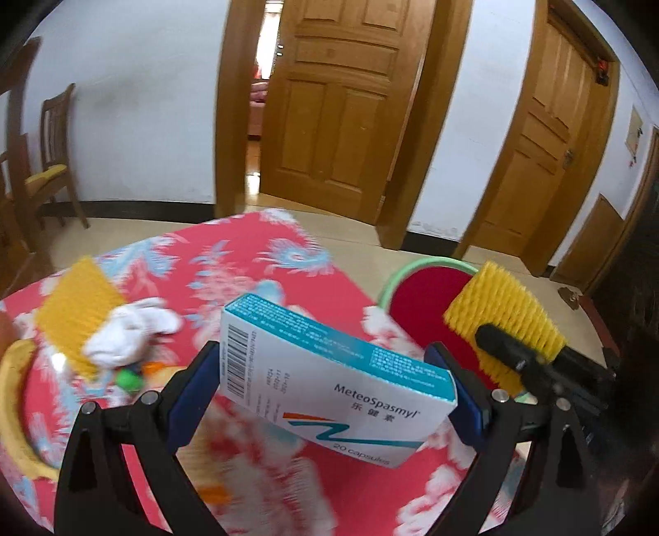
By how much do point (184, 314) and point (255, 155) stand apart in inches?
82.77

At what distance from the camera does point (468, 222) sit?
48.35 inches

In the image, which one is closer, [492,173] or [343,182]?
[492,173]

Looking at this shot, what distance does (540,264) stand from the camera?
1.415 metres

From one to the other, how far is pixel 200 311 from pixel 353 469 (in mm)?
185

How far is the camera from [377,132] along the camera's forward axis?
3.767 ft

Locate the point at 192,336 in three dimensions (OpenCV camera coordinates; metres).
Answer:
(-0.116, 0.055, 0.191)

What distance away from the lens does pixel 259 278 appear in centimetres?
25.8

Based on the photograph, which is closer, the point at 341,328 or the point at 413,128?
the point at 341,328

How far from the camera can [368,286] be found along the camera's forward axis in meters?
1.093

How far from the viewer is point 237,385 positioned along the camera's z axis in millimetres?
91

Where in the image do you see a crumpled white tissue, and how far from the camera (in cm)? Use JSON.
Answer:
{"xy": [132, 330], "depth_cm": 13.9}

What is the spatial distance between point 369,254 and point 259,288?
3.515ft

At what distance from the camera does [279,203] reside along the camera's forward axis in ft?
4.919

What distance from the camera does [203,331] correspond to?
0.649 ft

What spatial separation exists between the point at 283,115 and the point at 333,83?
339mm

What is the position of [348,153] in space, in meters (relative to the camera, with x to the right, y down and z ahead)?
(0.120, -0.648, 1.269)

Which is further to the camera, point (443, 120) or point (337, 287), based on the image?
point (443, 120)

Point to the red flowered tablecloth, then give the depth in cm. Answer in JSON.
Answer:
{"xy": [255, 264], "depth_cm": 27.2}
